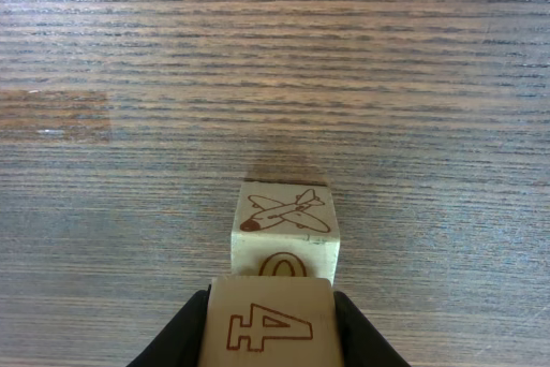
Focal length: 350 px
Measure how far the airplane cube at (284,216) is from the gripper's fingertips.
2.6 centimetres
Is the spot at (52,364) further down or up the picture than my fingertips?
down
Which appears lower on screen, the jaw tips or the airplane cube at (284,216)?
the jaw tips
